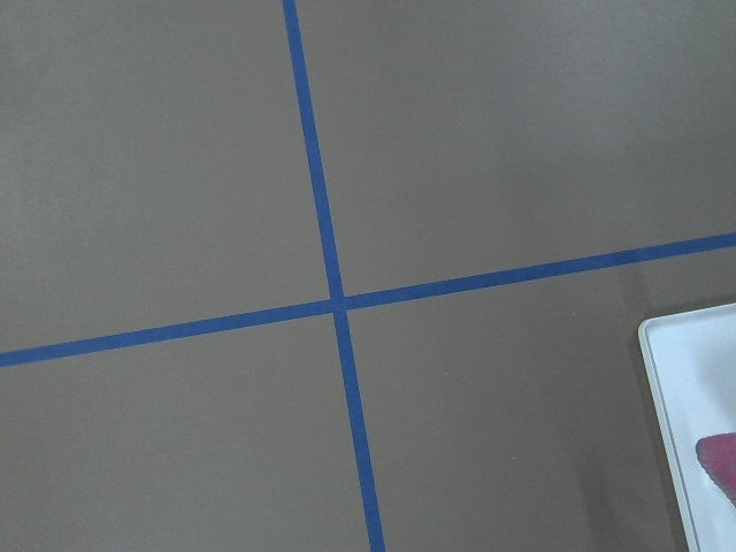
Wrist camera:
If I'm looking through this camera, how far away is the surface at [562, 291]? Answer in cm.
about 39.5 cm
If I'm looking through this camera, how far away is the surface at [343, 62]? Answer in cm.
about 42.0 cm
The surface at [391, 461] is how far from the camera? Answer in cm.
about 37.8 cm
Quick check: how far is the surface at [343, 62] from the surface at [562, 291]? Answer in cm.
about 24.4 cm
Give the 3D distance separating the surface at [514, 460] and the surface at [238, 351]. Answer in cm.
about 21.2 cm
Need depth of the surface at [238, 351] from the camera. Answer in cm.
about 38.8 cm
